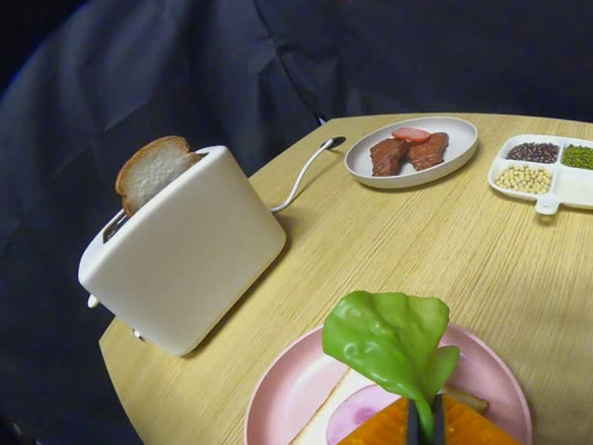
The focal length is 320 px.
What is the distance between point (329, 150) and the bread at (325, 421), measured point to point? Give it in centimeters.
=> 56.4 cm
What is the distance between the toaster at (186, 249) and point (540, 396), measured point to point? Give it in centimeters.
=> 33.9 cm
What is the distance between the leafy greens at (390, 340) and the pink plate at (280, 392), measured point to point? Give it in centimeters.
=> 14.1 cm
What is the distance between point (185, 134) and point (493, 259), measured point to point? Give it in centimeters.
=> 96.8 cm
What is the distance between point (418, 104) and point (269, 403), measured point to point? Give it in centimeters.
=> 83.5 cm
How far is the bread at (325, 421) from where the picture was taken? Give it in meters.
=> 0.179 m
